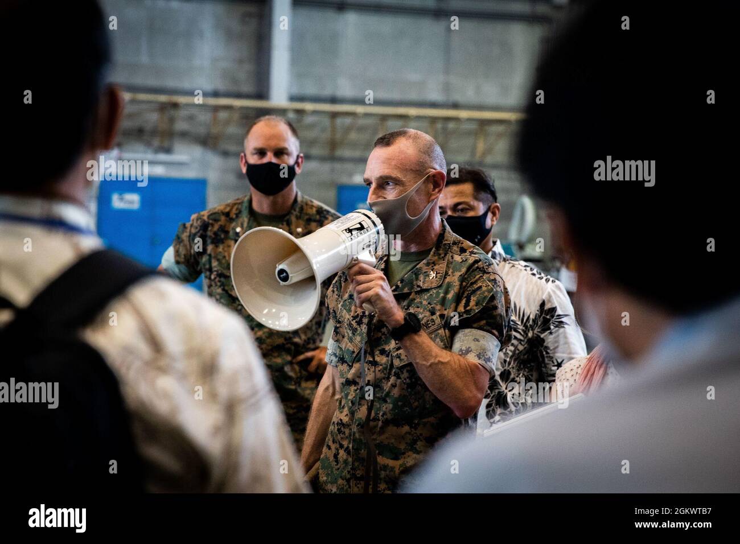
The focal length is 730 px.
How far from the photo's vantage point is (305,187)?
8523 mm

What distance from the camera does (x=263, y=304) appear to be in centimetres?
200

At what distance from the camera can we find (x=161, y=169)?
8.15m

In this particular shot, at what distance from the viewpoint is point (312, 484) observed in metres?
2.13

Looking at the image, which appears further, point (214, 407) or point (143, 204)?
point (143, 204)

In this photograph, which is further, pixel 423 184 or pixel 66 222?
pixel 423 184

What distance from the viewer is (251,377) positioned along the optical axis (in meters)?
0.87

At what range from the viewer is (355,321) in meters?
2.05

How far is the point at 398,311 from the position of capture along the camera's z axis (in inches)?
73.0

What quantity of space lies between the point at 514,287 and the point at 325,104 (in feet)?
19.8

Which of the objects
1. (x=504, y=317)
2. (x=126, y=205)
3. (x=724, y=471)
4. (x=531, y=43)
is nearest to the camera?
(x=724, y=471)

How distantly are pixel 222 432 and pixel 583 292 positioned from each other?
451 mm

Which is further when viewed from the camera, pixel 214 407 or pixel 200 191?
pixel 200 191

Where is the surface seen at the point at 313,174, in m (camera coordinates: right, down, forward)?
(-0.66, -1.16, 8.59)

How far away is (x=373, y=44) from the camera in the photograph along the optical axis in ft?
27.9

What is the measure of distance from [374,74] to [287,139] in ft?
18.3

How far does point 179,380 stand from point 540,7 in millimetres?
9033

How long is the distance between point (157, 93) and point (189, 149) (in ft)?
2.31

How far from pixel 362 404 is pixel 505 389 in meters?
0.89

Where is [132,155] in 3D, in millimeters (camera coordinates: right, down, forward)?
(-2639, -1299, 8055)

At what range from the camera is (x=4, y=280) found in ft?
2.69

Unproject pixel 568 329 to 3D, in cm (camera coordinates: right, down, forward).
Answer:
(72, 21, 265)
